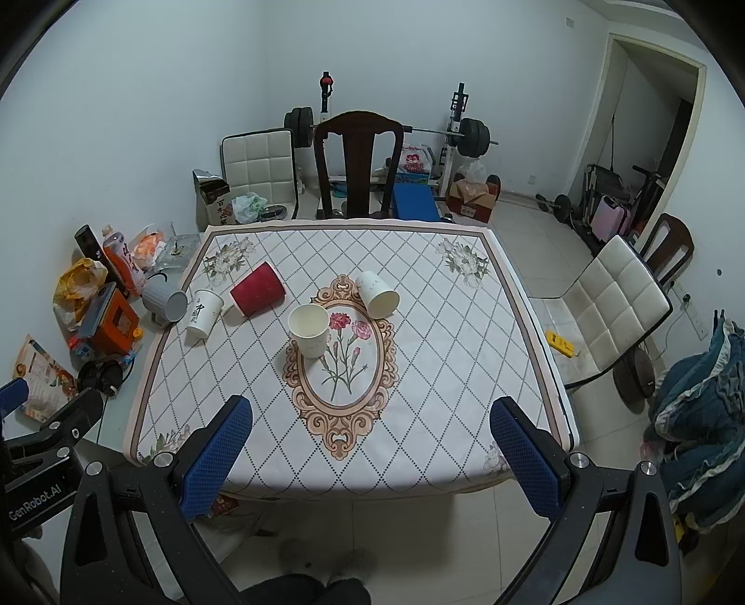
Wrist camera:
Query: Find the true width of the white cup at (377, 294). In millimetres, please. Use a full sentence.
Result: To fit around the white cup at (377, 294), the fingers should spread 63 millimetres.
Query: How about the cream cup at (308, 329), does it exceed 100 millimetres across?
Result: No.
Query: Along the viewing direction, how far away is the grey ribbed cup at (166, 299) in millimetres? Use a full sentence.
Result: Judging by eye, the grey ribbed cup at (166, 299) is 527 millimetres from the camera.
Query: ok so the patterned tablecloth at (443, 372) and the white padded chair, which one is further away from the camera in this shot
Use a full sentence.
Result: Looking at the patterned tablecloth and the white padded chair, the one further back is the white padded chair.
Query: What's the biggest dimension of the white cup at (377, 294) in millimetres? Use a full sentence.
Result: At its longest, the white cup at (377, 294) measures roughly 109 millimetres.
